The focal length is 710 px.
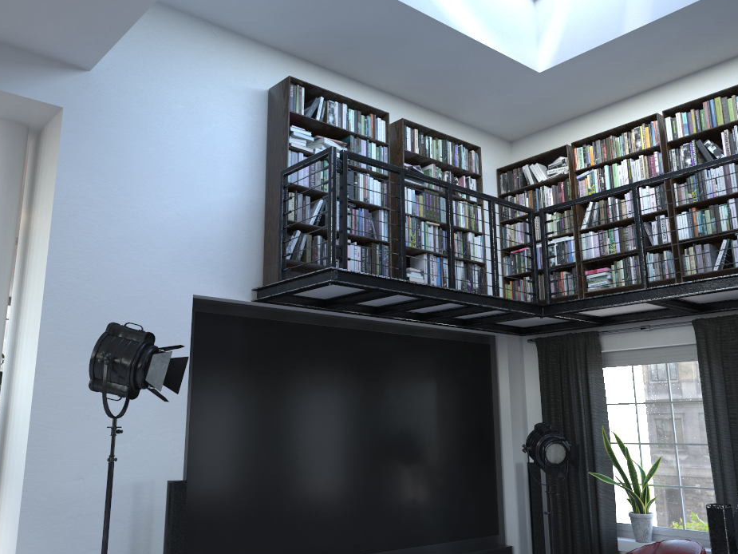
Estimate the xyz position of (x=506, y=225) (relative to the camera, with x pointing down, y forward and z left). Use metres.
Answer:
(-0.53, 7.20, -1.40)

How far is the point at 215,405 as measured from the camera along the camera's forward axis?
4.97m

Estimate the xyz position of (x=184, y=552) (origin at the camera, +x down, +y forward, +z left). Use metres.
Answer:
(1.79, 4.66, 1.20)

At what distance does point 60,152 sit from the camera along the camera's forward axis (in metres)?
4.41

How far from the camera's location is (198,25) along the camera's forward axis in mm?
5232

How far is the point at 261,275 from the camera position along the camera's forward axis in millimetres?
5248

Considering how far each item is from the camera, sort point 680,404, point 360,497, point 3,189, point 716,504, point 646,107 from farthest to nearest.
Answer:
point 646,107 → point 680,404 → point 360,497 → point 3,189 → point 716,504

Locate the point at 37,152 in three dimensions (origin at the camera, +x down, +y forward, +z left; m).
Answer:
(-0.86, 4.80, 2.28)

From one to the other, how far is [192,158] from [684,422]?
14.8ft

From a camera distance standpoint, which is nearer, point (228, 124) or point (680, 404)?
point (228, 124)

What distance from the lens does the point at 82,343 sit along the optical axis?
4316mm

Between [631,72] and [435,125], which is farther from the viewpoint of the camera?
[435,125]

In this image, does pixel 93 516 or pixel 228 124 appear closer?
pixel 93 516

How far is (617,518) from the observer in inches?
249

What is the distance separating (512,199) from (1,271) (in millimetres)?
4710

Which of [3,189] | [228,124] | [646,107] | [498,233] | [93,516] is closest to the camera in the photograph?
[93,516]

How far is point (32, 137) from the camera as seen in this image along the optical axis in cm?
493

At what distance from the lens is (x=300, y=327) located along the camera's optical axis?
5.55 m

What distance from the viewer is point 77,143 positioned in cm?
449

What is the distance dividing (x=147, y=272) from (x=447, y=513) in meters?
3.40

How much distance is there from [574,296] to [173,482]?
3930 millimetres

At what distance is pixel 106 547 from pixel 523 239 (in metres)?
4.75

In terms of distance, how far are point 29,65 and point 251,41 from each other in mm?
1769
